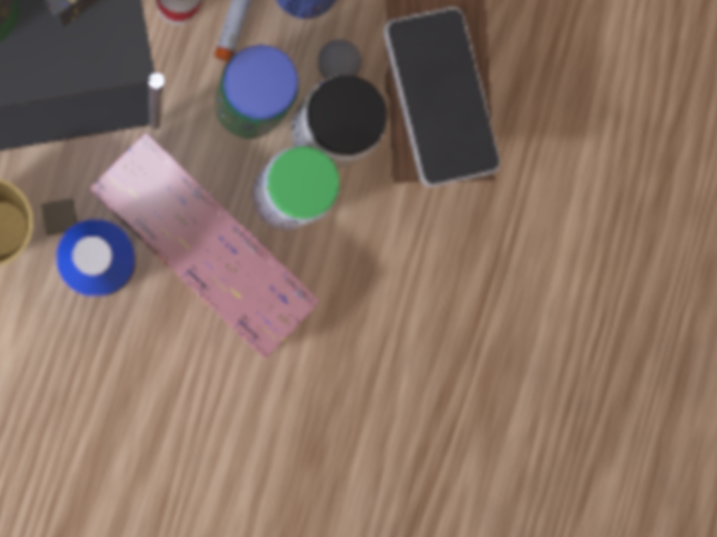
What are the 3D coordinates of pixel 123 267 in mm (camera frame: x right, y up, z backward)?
(-195, 1, -1006)

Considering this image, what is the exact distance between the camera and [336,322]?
1.174m

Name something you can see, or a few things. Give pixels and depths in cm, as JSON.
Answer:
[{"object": "phone", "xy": [442, 97], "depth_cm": 108.7}, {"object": "marker", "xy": [236, 17], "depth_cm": 114.6}]

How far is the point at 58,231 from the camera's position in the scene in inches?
43.46

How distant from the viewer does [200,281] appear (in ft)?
3.567

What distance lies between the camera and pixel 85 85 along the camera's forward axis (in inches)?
35.34

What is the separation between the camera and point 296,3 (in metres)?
1.120

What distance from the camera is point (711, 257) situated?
1.238 meters

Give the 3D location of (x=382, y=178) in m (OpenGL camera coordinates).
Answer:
(0.023, 0.087, -1.185)

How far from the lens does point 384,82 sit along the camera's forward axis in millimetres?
1184

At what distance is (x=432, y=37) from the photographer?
42.80 inches
